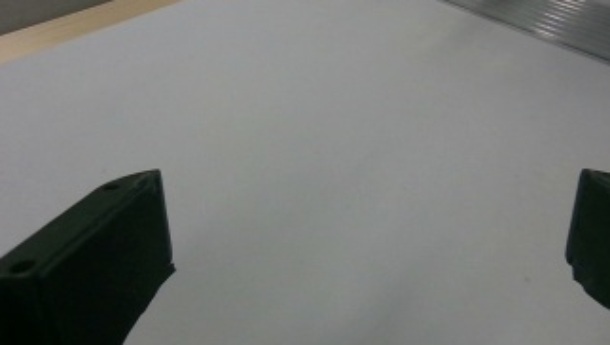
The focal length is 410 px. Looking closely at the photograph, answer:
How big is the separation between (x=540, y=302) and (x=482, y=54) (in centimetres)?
20.4

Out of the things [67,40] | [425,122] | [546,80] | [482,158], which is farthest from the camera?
[67,40]

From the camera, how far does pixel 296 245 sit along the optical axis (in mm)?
197

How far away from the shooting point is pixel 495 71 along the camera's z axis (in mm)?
291

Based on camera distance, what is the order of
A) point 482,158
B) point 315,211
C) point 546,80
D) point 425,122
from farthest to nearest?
point 546,80 > point 425,122 > point 482,158 > point 315,211

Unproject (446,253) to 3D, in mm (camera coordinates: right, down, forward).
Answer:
(67, 38, 191)

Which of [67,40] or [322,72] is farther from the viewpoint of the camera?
[67,40]

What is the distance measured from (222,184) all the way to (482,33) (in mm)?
251

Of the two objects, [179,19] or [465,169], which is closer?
[465,169]

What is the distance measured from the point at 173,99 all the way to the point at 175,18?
118mm

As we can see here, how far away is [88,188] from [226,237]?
0.082 meters

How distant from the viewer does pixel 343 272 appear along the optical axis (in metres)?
0.187

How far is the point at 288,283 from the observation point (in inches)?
7.24

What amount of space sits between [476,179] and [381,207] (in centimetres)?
5.8

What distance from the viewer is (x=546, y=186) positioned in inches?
8.48

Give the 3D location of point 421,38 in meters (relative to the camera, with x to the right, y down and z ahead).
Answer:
(0.095, -0.109, 0.324)

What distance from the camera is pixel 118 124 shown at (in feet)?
0.853

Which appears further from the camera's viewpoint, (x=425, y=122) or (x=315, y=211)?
(x=425, y=122)

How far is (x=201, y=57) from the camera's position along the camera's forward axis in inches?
12.24

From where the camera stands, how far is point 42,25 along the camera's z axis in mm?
381

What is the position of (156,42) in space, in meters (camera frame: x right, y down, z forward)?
(-0.116, -0.102, 0.327)

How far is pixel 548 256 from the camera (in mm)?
187

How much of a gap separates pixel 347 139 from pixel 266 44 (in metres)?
0.124
